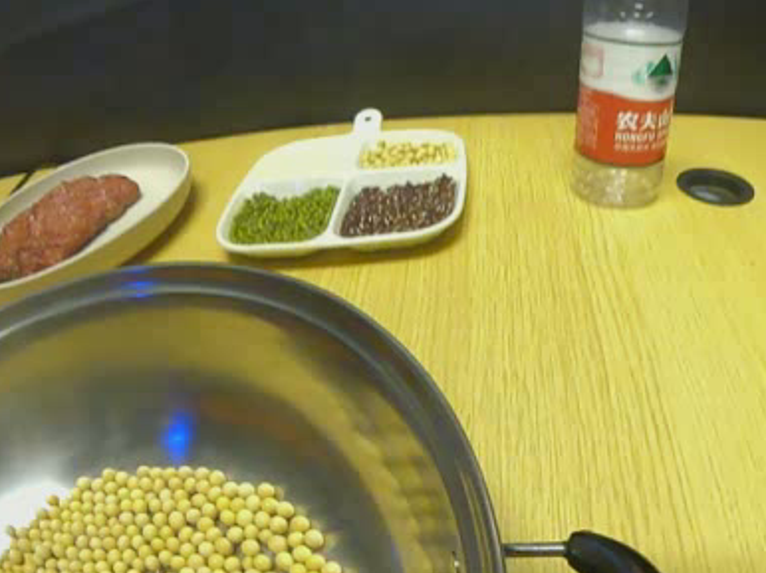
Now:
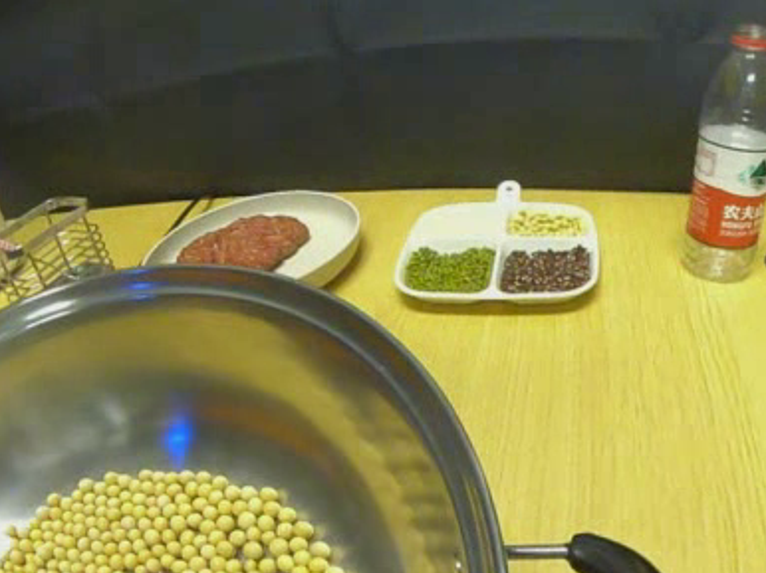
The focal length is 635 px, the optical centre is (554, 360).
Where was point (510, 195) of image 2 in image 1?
[369, 126]
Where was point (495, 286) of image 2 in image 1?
[334, 230]
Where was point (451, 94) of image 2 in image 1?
[300, 20]
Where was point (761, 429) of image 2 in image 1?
[676, 395]
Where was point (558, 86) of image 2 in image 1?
[422, 0]
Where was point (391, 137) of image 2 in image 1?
[238, 76]
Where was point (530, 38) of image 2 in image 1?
out of view
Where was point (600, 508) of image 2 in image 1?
hidden
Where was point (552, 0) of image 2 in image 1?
out of view
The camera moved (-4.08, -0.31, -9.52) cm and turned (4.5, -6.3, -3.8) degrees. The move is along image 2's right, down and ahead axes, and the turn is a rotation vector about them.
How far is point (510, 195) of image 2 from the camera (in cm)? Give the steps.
Match in image 1: (369, 126)
Lens distortion: too large to triangulate
Estimated depth ≈ 58.5 cm
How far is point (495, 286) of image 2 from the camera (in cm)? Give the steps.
Match in image 1: (334, 230)
Lens distortion: too large to triangulate
Estimated depth ≈ 46.5 cm
